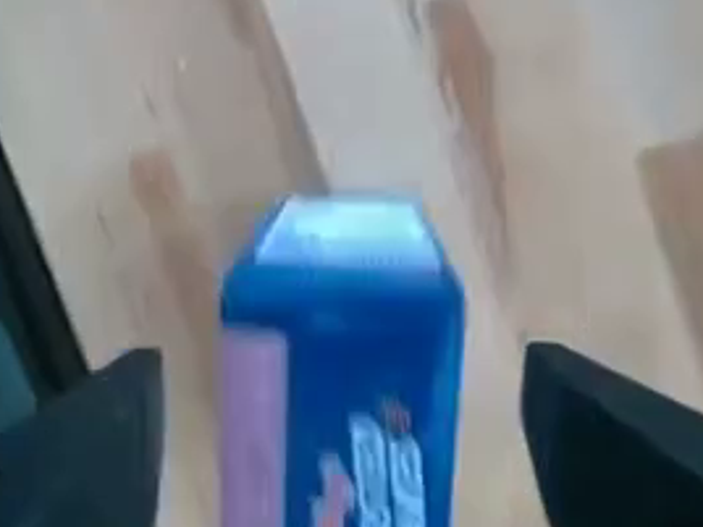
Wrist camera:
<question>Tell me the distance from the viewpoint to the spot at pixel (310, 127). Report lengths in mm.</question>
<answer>The depth is 256mm.</answer>
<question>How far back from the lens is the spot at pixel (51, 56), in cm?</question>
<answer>Its depth is about 25.3cm.</answer>
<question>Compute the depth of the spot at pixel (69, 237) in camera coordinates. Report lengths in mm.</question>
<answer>About 263mm.</answer>
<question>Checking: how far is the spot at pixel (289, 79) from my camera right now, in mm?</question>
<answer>The depth is 253mm.</answer>
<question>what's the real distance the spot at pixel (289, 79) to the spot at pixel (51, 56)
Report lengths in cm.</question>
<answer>Somewhere around 7.4cm.</answer>
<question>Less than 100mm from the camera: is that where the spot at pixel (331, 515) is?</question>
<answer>no</answer>
